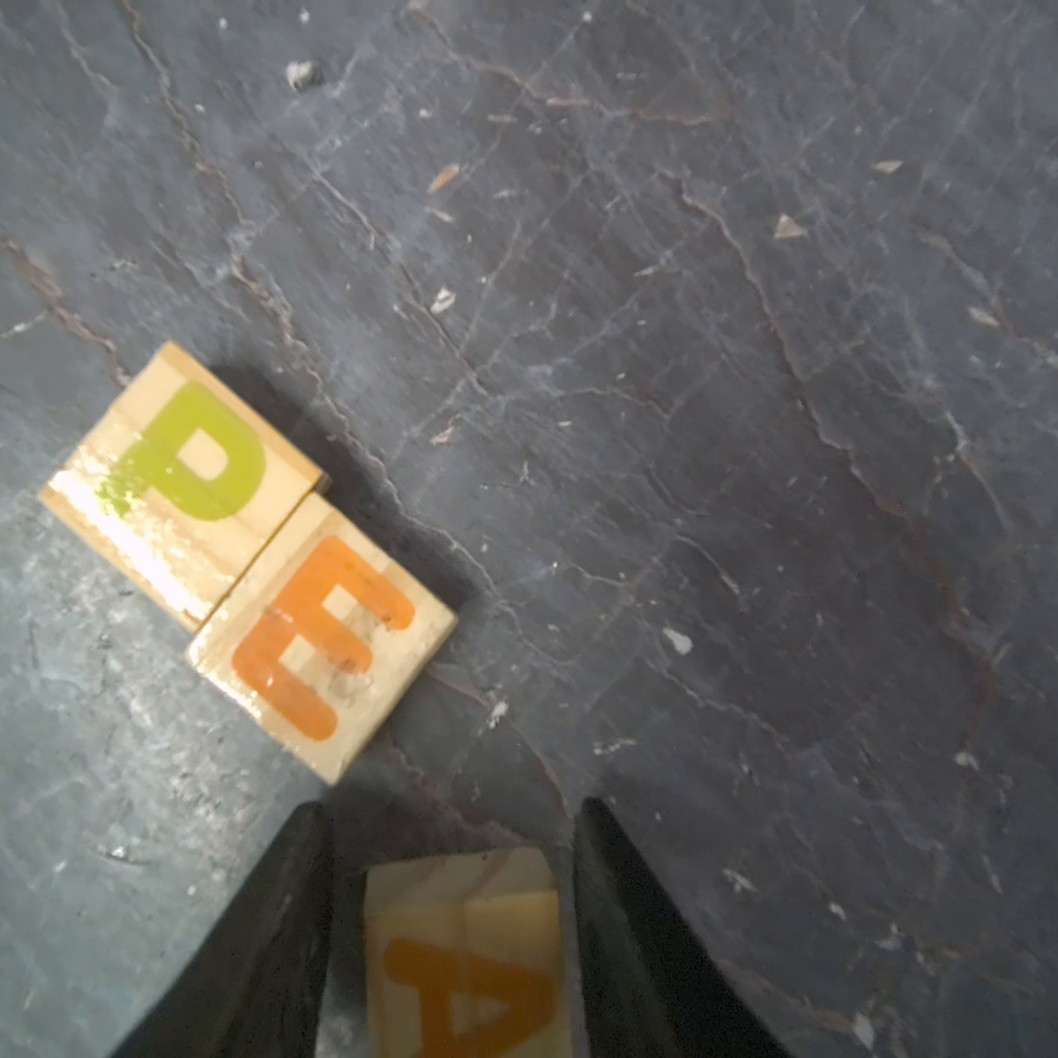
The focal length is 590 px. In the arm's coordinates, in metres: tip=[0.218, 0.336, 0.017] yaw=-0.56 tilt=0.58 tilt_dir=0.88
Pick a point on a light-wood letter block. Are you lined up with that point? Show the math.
Light-wood letter block: pixel (459, 916)
Spot straight below the gripper: (458, 850)
Offset right in the image: about 0.000 m
Offset up in the image: about -0.005 m
Image right, in the arm's axes = (cos(yaw), sin(yaw)) = (cos(-0.56), sin(-0.56)) = (0.847, -0.531)
Image up, in the arm's axes = (-sin(yaw), cos(yaw)) = (0.531, 0.847)
Move = offset right * image right + offset up * image up = 0.000 * (0.847, -0.531) + (-0.005) * (0.531, 0.847) = (-0.003, -0.004) m
New position = tip + move = (0.218, 0.336) + (-0.003, -0.004) = (0.215, 0.332) m
Distance to move = sqrt((-0.003)^2 + (-0.004)^2) = 0.005 m
Lined up (within 0.02 m)? 0.005 < 0.02, so yes
